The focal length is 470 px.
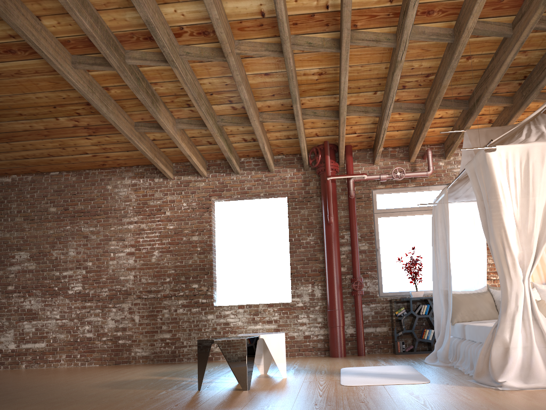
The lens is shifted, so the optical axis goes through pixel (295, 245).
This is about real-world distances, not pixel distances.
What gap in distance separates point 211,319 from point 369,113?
406 centimetres

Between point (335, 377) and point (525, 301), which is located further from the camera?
point (335, 377)

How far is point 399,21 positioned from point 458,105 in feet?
6.91

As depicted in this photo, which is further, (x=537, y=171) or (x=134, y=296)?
(x=134, y=296)

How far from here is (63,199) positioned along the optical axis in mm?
8233

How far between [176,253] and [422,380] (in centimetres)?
488

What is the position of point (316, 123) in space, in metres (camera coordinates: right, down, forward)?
(0.29, -1.79, 6.87)

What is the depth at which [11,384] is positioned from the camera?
5.81m

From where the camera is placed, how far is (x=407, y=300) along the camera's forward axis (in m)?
7.24

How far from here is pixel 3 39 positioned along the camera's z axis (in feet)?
15.5

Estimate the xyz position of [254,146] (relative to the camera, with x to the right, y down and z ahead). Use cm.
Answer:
(-68, -161, 758)

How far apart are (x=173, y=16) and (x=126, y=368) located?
5.00 m

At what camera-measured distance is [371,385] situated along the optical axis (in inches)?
172

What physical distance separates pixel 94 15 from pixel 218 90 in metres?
1.79

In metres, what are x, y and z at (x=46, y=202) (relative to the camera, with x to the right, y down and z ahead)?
(-4.39, -0.76, 8.25)

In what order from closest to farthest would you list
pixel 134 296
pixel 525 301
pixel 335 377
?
pixel 525 301
pixel 335 377
pixel 134 296

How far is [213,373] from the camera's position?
19.3 ft

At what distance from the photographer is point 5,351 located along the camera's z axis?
26.0ft

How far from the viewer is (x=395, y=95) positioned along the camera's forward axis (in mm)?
6173

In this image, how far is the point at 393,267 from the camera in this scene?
771 cm

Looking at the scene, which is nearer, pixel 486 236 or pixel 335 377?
pixel 486 236

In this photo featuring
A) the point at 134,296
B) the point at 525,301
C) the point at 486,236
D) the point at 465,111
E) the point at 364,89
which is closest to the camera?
the point at 525,301

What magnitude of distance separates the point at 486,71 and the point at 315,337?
449cm
